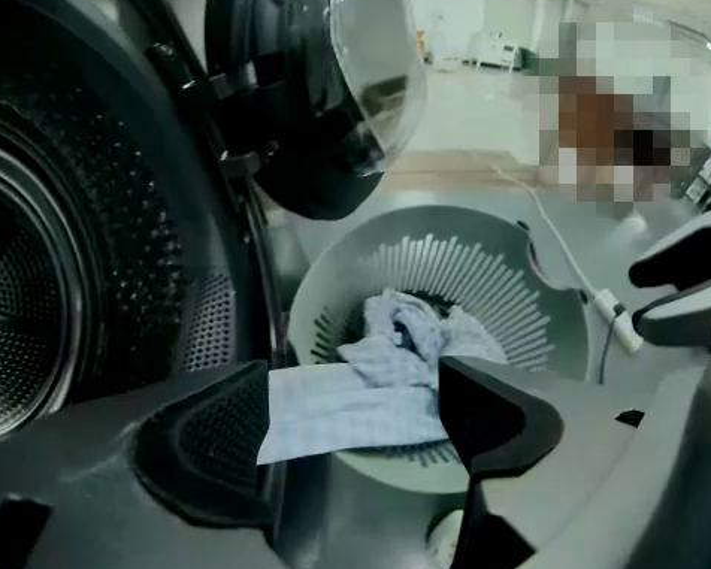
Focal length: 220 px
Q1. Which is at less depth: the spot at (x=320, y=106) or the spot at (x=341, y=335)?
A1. spot at (x=320, y=106)

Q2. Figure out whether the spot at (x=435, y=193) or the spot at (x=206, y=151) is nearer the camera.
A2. spot at (x=206, y=151)

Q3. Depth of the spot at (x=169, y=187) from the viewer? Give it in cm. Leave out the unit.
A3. 14.3

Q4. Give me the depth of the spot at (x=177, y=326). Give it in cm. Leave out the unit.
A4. 19.2

